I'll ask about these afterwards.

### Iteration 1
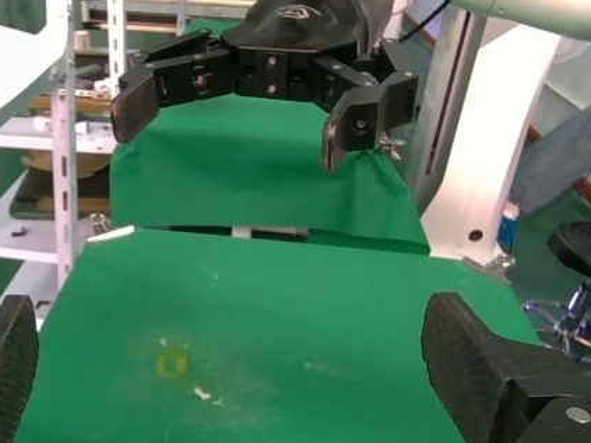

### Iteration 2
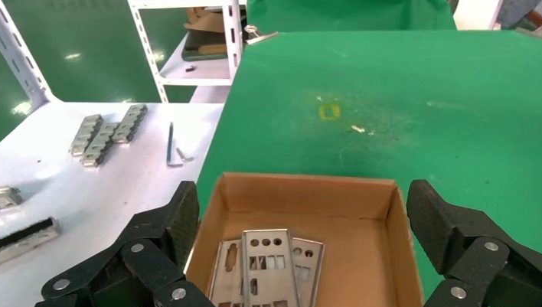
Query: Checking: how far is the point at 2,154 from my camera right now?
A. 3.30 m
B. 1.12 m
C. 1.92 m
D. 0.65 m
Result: D
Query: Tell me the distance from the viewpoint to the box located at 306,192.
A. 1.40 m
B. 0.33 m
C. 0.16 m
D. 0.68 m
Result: B
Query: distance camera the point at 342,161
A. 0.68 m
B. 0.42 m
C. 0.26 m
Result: B
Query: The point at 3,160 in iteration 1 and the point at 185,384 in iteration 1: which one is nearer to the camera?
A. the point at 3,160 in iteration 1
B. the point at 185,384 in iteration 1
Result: B
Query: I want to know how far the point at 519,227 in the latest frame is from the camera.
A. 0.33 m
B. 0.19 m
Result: A
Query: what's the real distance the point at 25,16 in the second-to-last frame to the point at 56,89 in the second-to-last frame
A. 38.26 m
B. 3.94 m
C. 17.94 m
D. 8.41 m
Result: B
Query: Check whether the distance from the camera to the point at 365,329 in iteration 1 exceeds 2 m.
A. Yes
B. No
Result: B
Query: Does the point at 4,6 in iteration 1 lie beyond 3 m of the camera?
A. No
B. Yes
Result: B
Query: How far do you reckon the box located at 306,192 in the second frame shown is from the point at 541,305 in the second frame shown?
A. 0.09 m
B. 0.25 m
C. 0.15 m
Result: B
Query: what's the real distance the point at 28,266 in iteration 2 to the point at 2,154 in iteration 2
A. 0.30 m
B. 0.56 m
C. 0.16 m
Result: A
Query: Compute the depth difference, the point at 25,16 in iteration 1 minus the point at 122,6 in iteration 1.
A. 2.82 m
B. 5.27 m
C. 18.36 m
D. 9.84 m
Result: A
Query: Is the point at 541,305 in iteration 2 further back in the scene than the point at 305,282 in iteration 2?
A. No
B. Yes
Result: A
